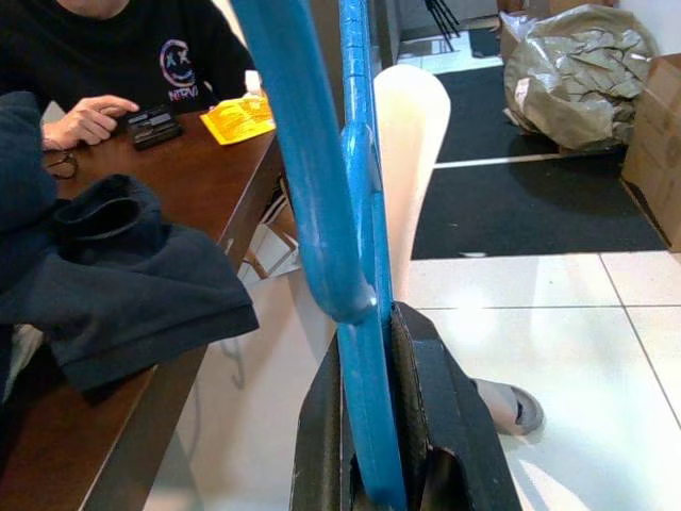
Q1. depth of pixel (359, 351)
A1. approx. 6.6 centimeters

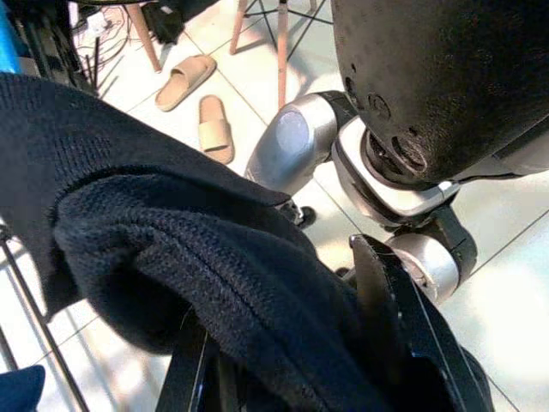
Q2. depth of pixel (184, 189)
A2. approx. 7.7 centimeters

